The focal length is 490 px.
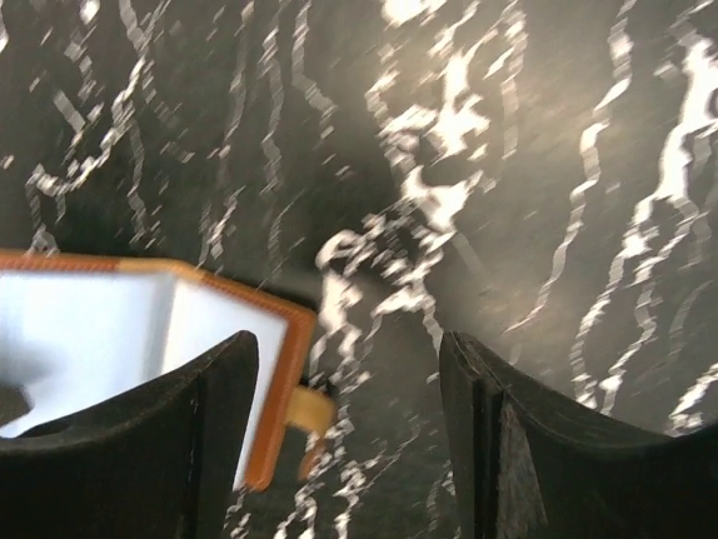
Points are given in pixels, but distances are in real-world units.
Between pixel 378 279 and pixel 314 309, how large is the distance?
3.5cm

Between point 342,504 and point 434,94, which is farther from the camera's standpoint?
point 342,504

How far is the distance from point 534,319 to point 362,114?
0.124 metres

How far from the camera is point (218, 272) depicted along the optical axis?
24.2 cm

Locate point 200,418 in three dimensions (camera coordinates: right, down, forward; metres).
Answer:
(-0.031, 0.029, 0.095)

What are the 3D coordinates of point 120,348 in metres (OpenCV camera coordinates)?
(-0.110, 0.037, 0.230)

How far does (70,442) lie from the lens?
0.065 metres

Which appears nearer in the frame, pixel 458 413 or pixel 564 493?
pixel 564 493

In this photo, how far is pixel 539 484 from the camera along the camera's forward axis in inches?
2.59

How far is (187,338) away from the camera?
242mm

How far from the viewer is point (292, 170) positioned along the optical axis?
0.740ft

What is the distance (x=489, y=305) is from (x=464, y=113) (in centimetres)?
8.9

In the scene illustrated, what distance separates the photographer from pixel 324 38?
0.689 feet

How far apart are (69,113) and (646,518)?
0.856ft

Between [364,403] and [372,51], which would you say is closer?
[372,51]

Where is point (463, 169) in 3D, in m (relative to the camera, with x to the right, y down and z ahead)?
(0.046, -0.044, 0.218)

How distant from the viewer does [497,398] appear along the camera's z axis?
89mm

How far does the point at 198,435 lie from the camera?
3.68 inches

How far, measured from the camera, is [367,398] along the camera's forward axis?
252mm

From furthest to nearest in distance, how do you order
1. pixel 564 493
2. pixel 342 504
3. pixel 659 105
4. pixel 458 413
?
pixel 342 504 > pixel 659 105 > pixel 458 413 > pixel 564 493

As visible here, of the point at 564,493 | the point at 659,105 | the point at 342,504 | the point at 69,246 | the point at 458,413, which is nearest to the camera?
the point at 564,493

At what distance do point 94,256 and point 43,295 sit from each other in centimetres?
3.5

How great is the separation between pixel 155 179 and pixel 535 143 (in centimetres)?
17.3
